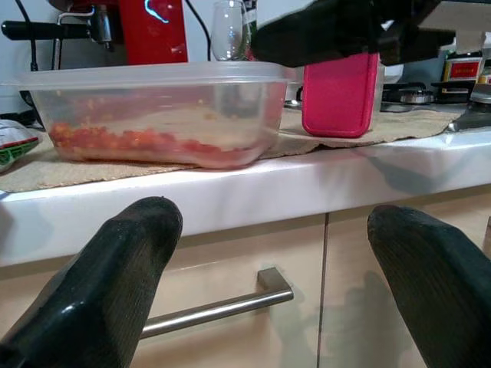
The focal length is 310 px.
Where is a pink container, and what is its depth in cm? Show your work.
Location: (334, 101)
Edges: (303, 93), (374, 96)
Apparent size = √((374 − 303)² + (96 − 93)²) = 71 px
True size ≈ 6.5 cm
Distance = focal length × true size / apparent size = 310 × 6.5 / 71 = 28.4 cm
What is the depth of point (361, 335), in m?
0.308
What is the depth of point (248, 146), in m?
0.193
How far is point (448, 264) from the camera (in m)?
0.064
